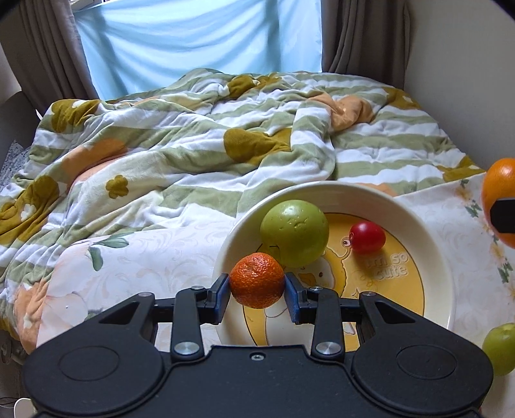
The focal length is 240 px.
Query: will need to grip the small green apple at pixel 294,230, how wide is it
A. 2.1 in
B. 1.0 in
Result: A
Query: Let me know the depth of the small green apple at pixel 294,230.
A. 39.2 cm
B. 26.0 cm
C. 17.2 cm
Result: C
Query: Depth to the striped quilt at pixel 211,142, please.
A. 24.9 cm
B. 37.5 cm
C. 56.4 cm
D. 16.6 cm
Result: C
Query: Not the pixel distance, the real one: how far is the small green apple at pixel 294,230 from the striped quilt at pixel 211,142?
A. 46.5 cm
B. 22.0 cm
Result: A
